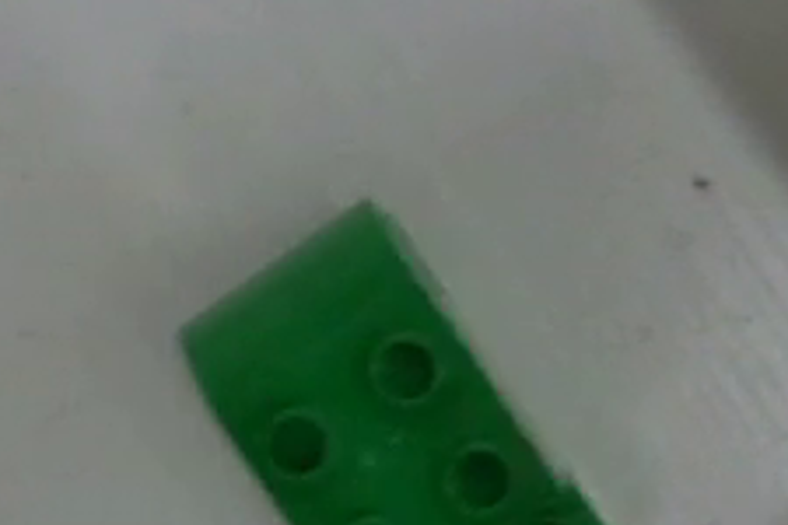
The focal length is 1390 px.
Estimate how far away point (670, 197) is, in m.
0.21
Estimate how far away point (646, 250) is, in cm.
21.3
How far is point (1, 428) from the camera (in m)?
0.22
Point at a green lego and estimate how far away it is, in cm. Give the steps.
Location: (337, 372)
Endpoints: (288, 516), (484, 382)
Apparent span = sqrt((484 - 288)^2 + (516 - 382)^2) = 237 px
Actual span: about 2.9 cm
Depth = focal length * actual span / apparent span = 1390 * 2.9 / 237 = 17.0 cm
